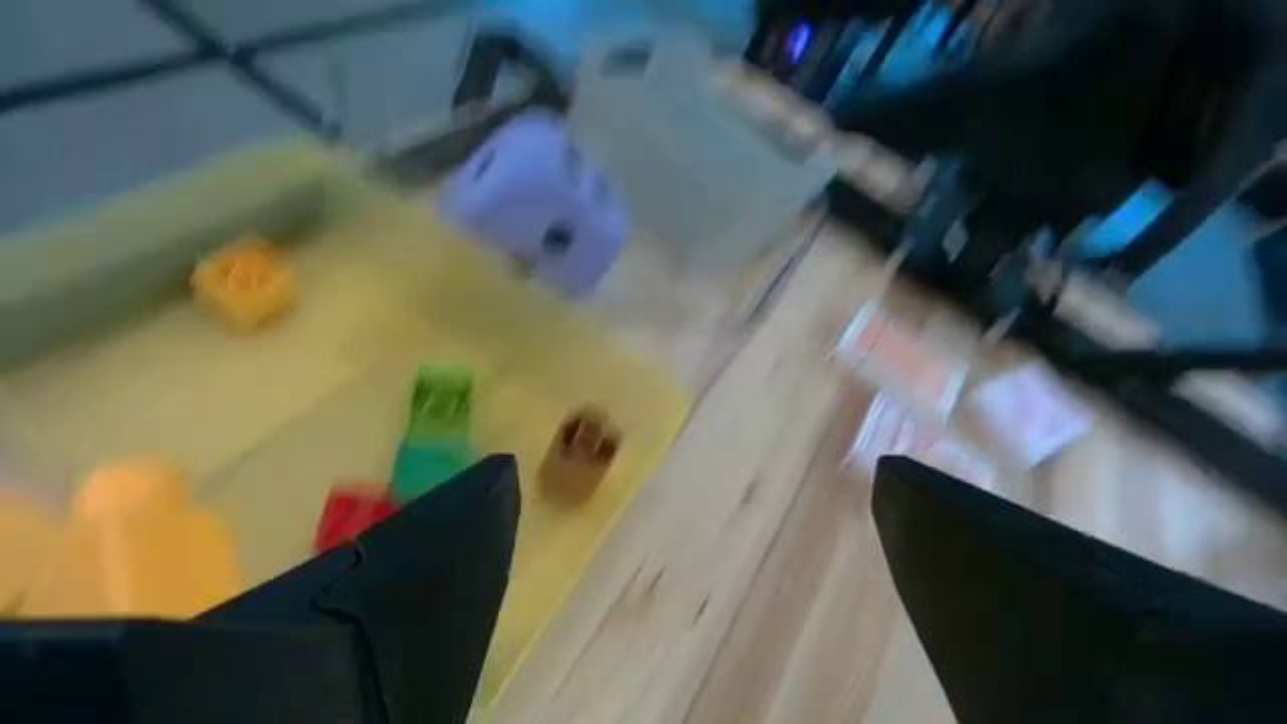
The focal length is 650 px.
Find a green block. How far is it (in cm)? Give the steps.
Pixel: (439, 423)
Edges: (410, 402), (470, 405)
Size in pixels = sqrt((470 - 410)^2 + (405 - 402)^2) = 60 px
Actual size: about 2.9 cm
Distance = focal length * actual size / size in pixels = 650 * 2.9 / 60 = 31.4 cm
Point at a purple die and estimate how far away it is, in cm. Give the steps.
Pixel: (529, 198)
Edges: (475, 150), (622, 246)
Size in pixels = sqrt((622 - 475)^2 + (246 - 150)^2) = 176 px
Actual size: about 9.4 cm
Distance = focal length * actual size / size in pixels = 650 * 9.4 / 176 = 34.7 cm
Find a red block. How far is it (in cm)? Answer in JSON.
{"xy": [358, 505], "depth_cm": 27.1}
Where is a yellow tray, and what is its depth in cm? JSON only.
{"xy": [270, 405], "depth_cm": 31.2}
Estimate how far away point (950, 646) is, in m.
0.084
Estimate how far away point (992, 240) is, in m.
0.551
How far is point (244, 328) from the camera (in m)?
0.332
